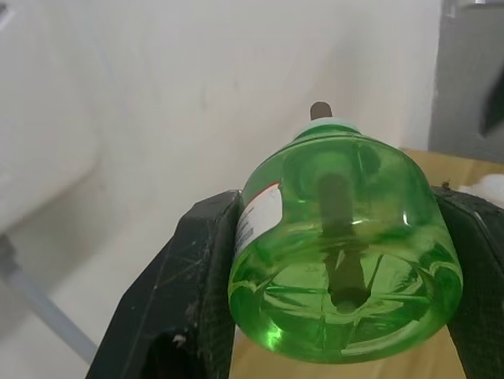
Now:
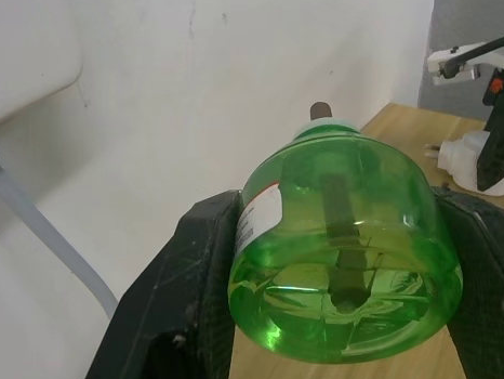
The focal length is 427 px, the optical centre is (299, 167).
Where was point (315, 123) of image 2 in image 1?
on the gripper
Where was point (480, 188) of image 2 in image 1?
hidden
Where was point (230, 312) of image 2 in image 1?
on the gripper
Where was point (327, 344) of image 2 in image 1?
on the gripper
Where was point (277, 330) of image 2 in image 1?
on the gripper
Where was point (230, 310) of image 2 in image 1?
on the gripper
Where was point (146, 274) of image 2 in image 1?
on the gripper
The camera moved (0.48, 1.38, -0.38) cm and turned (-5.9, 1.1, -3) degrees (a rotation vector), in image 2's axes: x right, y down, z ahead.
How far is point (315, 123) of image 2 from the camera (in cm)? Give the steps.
Same point in image 1: it moves with the camera, so can't triangulate
Depth by eye ≈ 10.9 cm
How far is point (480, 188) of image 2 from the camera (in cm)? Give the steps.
Same point in image 1: hidden, so can't triangulate
Depth by eye ≈ 40.2 cm
